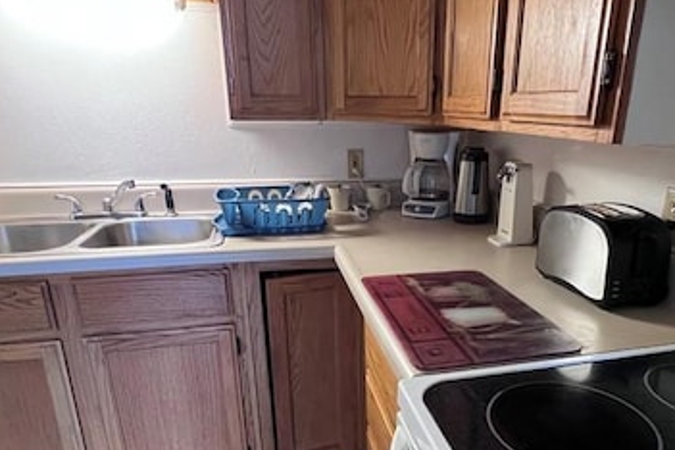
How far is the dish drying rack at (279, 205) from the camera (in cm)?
167.6
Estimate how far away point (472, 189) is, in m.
1.768
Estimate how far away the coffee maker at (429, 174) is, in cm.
190.8
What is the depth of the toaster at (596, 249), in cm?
104.7
